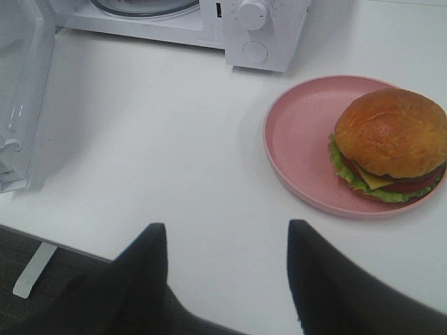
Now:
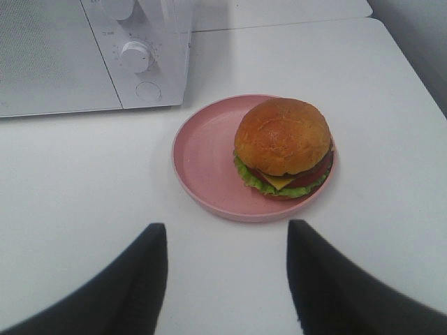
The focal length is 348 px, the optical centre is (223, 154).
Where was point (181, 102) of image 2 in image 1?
[285, 70]
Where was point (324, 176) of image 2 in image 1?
[429, 188]
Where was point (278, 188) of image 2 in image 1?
[371, 187]
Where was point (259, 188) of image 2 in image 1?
[349, 181]
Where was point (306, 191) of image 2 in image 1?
[402, 199]
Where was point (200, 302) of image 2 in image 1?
[259, 276]
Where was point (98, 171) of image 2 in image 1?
[190, 120]
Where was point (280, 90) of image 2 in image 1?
[399, 78]
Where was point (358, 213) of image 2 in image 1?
out of view
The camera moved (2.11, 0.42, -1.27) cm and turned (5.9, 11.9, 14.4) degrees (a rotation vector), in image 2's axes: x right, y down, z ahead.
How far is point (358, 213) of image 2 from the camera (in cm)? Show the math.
Match in image 1: out of view, so can't triangulate
Estimated depth ≈ 39.8 cm
